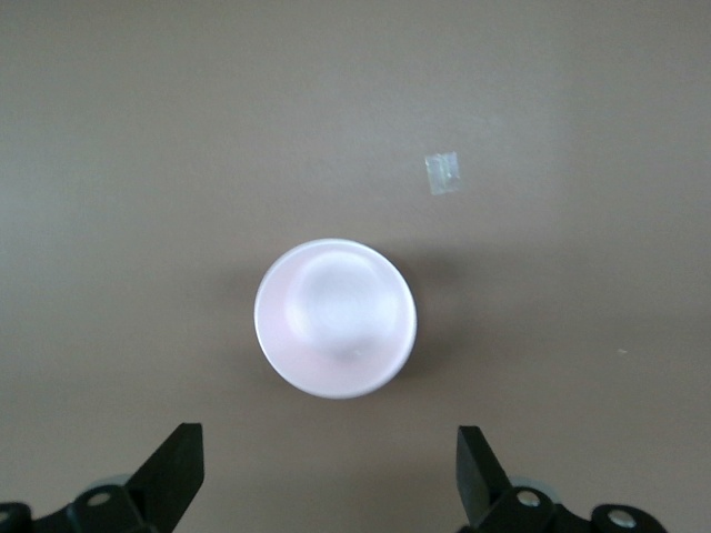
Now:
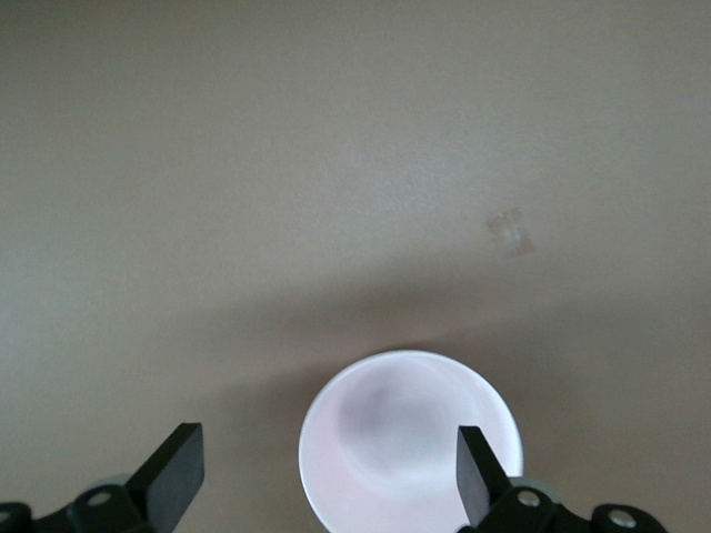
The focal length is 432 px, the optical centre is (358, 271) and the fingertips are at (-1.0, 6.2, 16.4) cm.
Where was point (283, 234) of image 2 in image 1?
[269, 145]
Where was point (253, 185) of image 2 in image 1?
[251, 102]
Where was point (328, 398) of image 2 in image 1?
[280, 268]
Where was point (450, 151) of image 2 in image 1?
[408, 98]
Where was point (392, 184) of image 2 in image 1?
[359, 118]
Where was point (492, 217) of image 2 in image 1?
[432, 156]
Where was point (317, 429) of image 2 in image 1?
[270, 292]
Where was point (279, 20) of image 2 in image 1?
out of view
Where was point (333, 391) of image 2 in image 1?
[285, 264]
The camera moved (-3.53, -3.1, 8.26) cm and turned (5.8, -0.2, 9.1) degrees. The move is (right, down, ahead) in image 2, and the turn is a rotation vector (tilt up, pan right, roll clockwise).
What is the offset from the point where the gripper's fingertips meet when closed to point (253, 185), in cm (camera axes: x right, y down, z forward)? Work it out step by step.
In image 1: (251, 102)
Lens distortion: small, but the point shifts too little to triangulate reliably
Depth by eye ~ 26.9 cm
Right of the camera = (x - centre x) * depth / focal length = (253 - 358) * 26.9 / 432 = -6.5 cm
Down from the camera = (y - centre y) * depth / focal length = (185 - 271) * 26.9 / 432 = -5.4 cm
From the fingertips = (right, down, depth) - fingertips = (-6.5, -5.4, 26.9) - (-1.0, 6.2, 16.4) = (-5.5, -11.6, 10.5) cm
Would closing now pinch that exact spot? no
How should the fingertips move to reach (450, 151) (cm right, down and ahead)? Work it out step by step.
In image 1: (408, 98)
Lens distortion: small
Without the rotation = (408, 98) rotated by (-5.8, 0.2, -9.1) degrees = (384, 141)
Shift in x = 384 - 450 = -66 px
Pixels from centre = 384 - 358 = 26 px
Depth = (focal length * move right - pixels from centre * move ahead) / shift = (432 * (-3.53) - 26 * 8.26) / (-66) = (-1524.96 - 214.76) / (-66) = -1739.72 / (-66) = 26.4 cm
Right of the camera = (x - centre x) * depth / focal length = (450 - 358) * 26.4 / 432 = 5.6 cm
Down from the camera = (y - centre y) * depth / focal length = (151 - 271) * 26.4 / 432 = -7.3 cm
From the fingertips = (right, down, depth) - fingertips = (5.6, -7.3, 26.4) - (-1.0, 6.2, 16.4) = (6.6, -13.5, 10.0) cm
Would closing now pinch that exact spot? no
